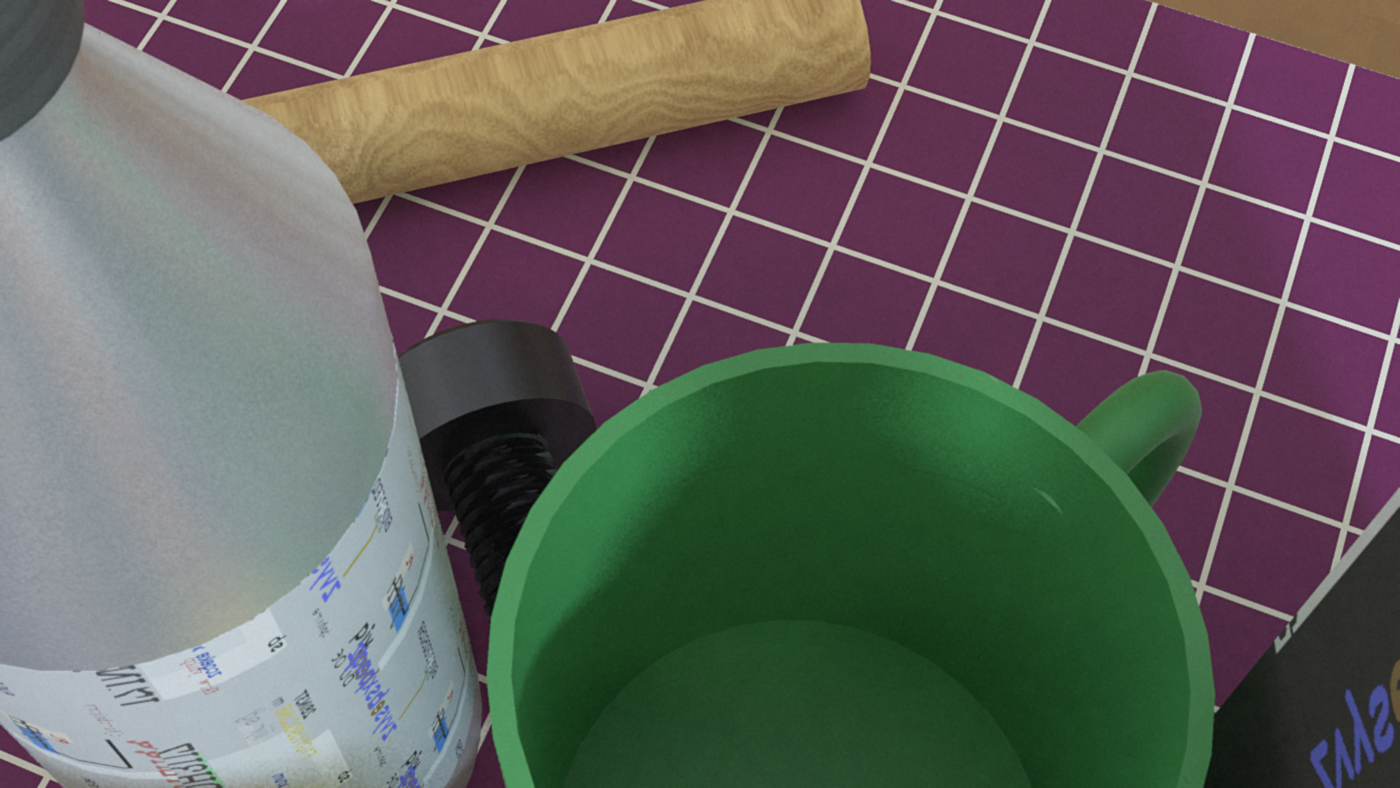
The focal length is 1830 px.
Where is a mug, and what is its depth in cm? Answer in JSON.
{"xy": [856, 588], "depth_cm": 31.4}
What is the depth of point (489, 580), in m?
0.31
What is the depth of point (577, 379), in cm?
32.8
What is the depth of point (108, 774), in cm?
23.8
